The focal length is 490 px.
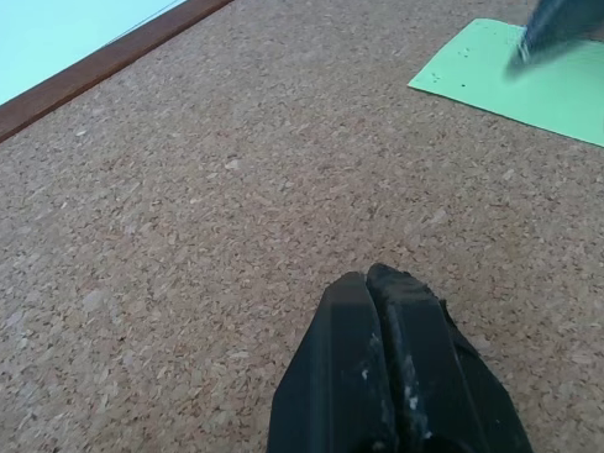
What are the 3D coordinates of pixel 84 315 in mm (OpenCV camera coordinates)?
(-50, 21, 113)

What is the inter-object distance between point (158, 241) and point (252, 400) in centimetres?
5.2

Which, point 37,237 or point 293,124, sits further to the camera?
point 293,124

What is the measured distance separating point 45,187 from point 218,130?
54mm

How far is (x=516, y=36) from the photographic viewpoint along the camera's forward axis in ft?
0.585

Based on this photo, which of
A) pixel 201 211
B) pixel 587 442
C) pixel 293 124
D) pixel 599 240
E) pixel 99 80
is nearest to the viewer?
pixel 587 442

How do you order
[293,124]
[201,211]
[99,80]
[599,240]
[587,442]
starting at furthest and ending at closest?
[99,80] → [293,124] → [201,211] → [599,240] → [587,442]

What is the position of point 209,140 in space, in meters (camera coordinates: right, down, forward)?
(-0.029, -0.027, 0.155)

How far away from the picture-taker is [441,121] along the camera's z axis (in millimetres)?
148

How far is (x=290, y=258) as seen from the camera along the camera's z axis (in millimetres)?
117

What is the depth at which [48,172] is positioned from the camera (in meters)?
0.153

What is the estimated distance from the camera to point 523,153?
0.438ft

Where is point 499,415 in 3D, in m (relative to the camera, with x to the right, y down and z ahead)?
(0.027, 0.026, 0.062)

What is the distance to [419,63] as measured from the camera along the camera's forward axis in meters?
0.173

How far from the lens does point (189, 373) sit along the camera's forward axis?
99 mm

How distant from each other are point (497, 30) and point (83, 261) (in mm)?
166

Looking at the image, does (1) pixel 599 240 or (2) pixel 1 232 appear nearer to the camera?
(1) pixel 599 240

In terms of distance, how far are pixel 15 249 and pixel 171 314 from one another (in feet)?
0.172

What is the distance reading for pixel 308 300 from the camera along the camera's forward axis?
0.108 m

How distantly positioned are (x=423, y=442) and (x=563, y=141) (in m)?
0.112

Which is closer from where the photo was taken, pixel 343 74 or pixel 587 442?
pixel 587 442

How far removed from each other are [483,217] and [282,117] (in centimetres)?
7.3

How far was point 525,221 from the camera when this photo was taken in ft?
0.381
